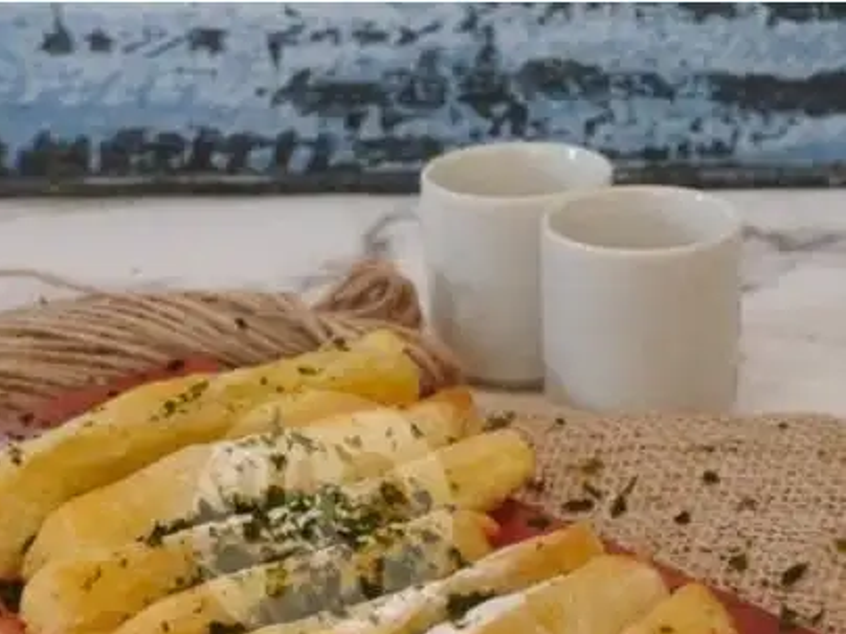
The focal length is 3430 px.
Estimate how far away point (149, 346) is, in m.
1.013
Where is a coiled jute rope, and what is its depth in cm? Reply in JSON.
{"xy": [114, 344], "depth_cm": 100.9}
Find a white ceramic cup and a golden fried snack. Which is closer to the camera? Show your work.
White ceramic cup: at (495, 250), depth ≈ 102.0 cm
Golden fried snack: at (135, 440), depth ≈ 92.2 cm
Compare the depths: 92.2 < 102.0
Answer: golden fried snack
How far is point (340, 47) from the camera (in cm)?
118.5
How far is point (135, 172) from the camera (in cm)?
121.4
